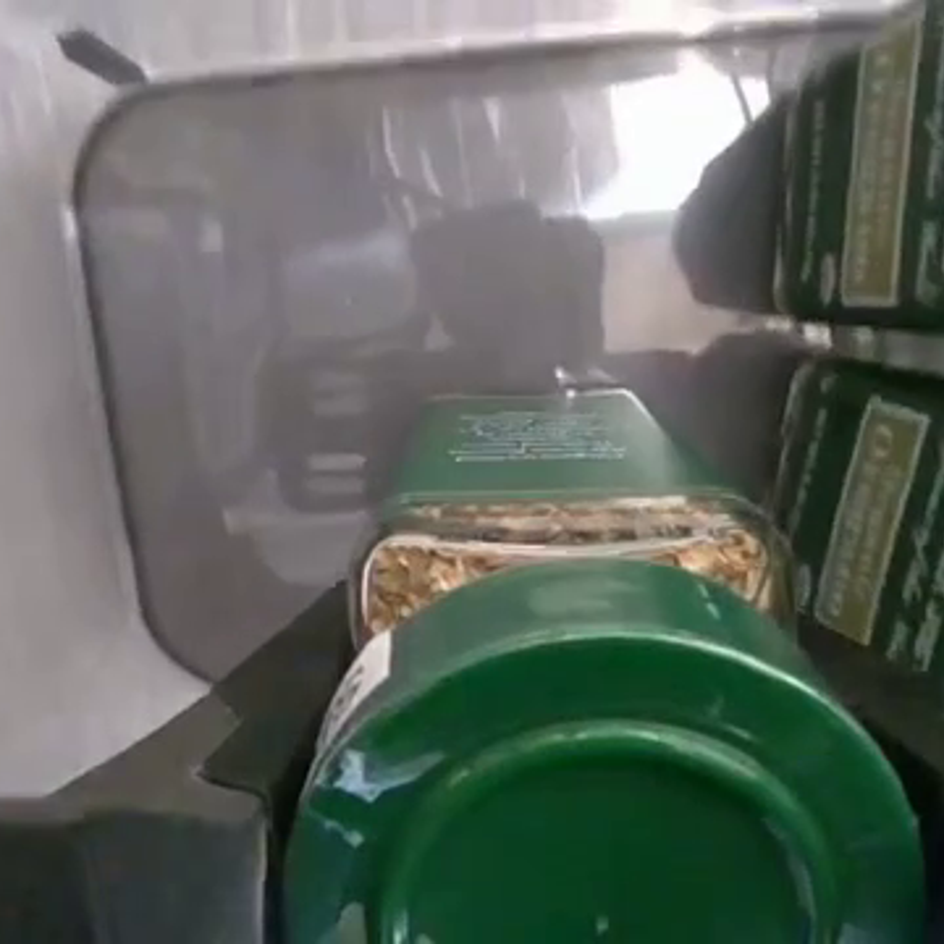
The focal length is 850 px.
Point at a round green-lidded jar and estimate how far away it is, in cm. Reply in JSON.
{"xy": [599, 774], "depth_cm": 5.8}
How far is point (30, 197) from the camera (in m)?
0.16
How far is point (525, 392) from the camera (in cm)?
16.3
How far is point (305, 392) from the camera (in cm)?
16.6
